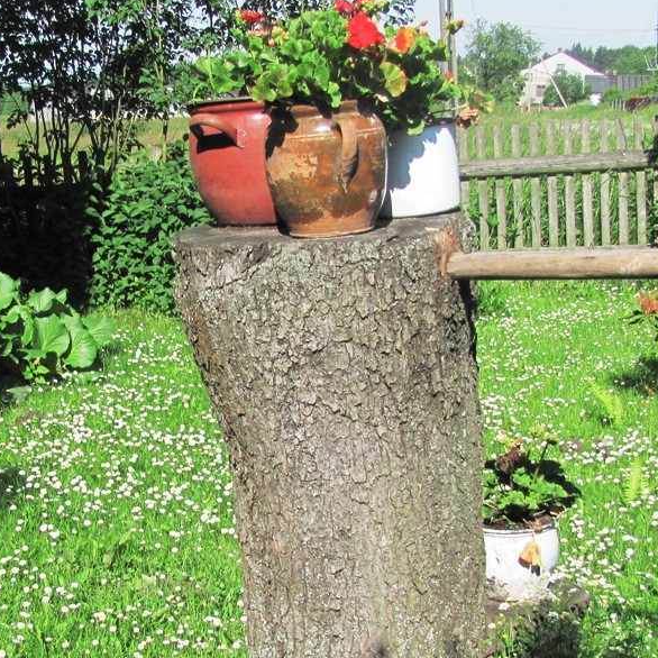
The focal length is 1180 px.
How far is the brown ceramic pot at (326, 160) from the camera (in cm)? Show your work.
Edges: (310, 105), (310, 238)
Real span ≈ 32.3 cm
Apparent span = 238 - 105 = 133 px
Distance from the camera = focal length × real span / apparent span = 1180 × 32.3 / 133 = 286.6 cm
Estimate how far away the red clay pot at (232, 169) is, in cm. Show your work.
Edges: (228, 99), (235, 225)
Real span ≈ 33.5 cm
Apparent span = √((235 - 228)² + (225 - 99)²) = 126 px
Distance from the camera = focal length × real span / apparent span = 1180 × 33.5 / 126 = 313.7 cm
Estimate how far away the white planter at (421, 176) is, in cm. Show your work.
Edges: (425, 126), (425, 216)
Real span ≈ 24.0 cm
Apparent span = 216 - 126 = 90 px
Distance from the camera = focal length × real span / apparent span = 1180 × 24.0 / 90 = 314.7 cm
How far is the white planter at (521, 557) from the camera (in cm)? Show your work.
Edges: (521, 528), (521, 600)
Real span ≈ 25.3 cm
Apparent span = 600 - 528 = 72 px
Distance from the camera = focal length × real span / apparent span = 1180 × 25.3 / 72 = 414.6 cm
